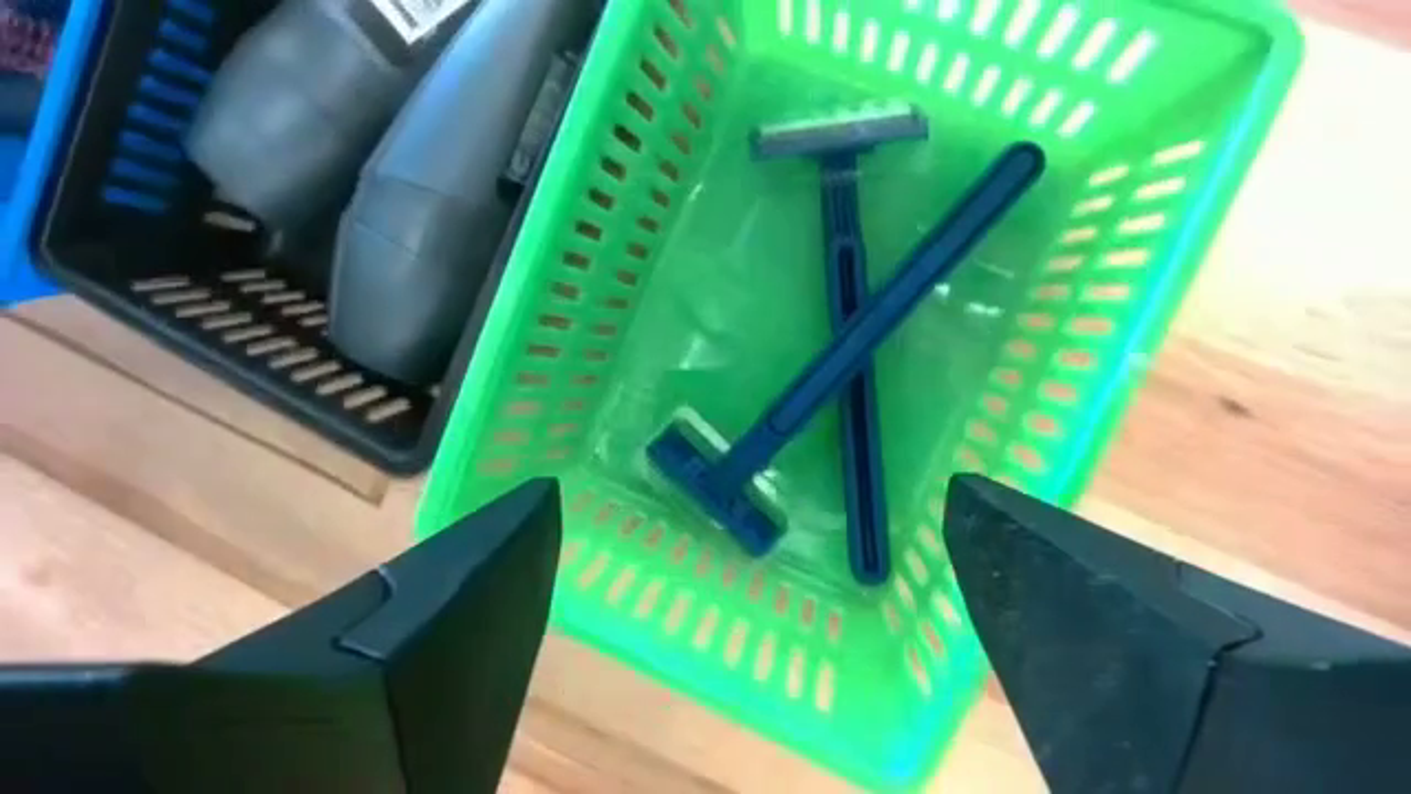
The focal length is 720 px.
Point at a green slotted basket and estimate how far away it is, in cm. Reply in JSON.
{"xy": [658, 316], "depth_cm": 19.3}
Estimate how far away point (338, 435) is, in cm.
15.4
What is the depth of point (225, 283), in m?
0.189
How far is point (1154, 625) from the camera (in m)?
0.065
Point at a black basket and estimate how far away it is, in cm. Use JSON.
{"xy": [155, 250], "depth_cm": 18.4}
